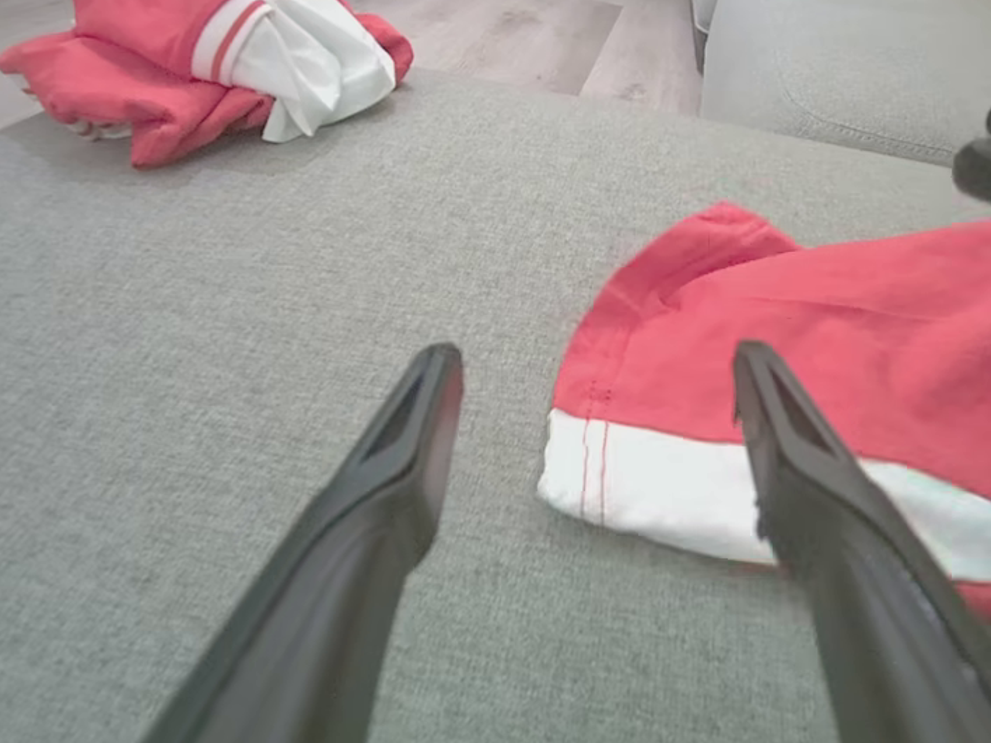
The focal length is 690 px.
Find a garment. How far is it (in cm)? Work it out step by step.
Location: (217, 45)
Endpoints: (17, 81), (341, 1)
Size in pixels = √((341 - 17)² + (81 - 1)²) = 334 px
Actual size ≈ 14.8 cm
Depth = focal length · actual size / size in pixels = 690 · 14.8 / 334 = 30.6 cm
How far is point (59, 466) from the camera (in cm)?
16.9
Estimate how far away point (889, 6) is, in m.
0.91
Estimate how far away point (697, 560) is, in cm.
17.2
